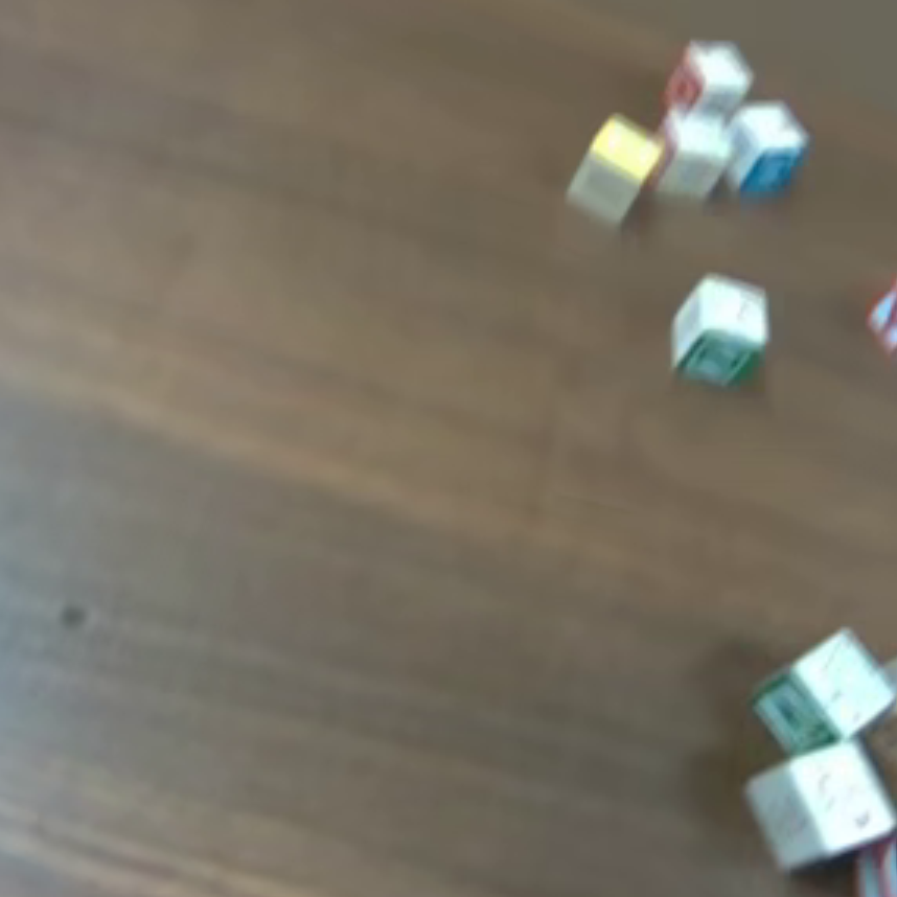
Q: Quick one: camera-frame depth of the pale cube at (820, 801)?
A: ~33cm
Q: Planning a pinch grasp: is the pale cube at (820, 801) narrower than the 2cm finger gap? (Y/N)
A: N
